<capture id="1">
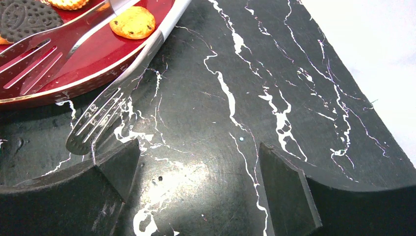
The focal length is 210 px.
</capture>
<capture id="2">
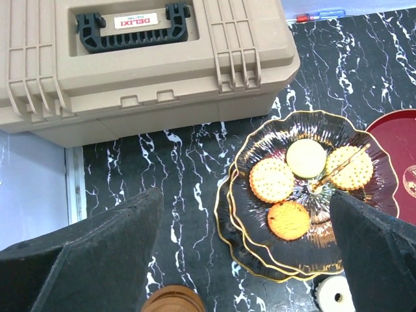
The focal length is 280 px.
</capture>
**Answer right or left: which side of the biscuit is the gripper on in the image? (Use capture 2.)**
left

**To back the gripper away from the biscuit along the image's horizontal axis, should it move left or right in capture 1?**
right

